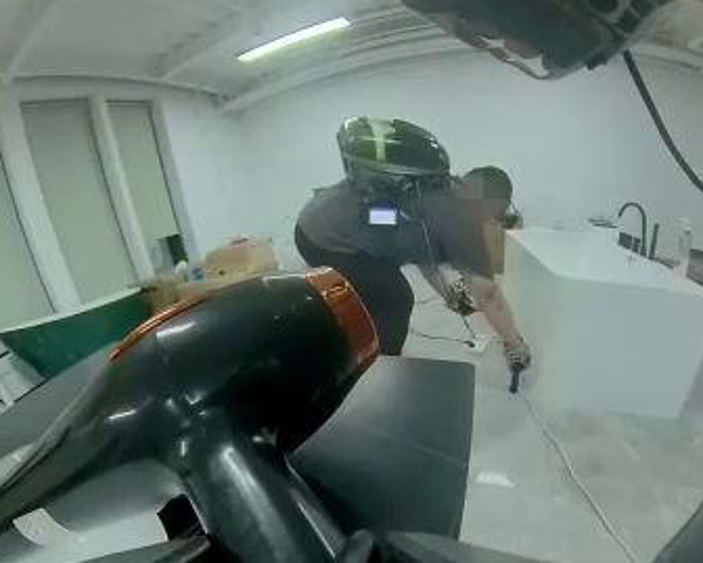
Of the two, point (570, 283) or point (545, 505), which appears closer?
point (545, 505)

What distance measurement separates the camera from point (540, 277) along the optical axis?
137.4 centimetres

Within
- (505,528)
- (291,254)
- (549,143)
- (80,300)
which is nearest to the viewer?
(505,528)

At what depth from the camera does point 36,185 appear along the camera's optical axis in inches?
77.81

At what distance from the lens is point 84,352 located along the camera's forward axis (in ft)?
5.796

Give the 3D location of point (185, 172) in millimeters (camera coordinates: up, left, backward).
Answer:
(1435, 1952, -3638)

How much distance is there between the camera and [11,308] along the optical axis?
172.2cm

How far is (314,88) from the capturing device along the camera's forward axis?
394.4 cm

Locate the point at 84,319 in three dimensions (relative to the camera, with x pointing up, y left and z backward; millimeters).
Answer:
(-148, 1886, -1789)

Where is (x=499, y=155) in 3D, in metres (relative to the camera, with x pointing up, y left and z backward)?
(1.462, -1.649, -3.580)

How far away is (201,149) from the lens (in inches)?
153.73

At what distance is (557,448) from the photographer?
100.2cm

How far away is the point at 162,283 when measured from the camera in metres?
2.514

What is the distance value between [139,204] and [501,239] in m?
3.849

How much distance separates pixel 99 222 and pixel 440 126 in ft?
12.372

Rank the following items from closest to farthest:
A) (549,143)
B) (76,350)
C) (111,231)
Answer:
(76,350)
(111,231)
(549,143)

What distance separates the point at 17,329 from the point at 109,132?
7.496ft

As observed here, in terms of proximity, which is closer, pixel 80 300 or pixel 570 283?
pixel 570 283

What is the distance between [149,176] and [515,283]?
3.802 metres

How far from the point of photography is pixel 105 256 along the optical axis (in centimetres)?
269.4

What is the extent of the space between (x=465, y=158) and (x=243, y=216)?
3.037 meters

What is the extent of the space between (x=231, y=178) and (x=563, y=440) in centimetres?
470.0

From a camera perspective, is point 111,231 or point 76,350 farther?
point 111,231
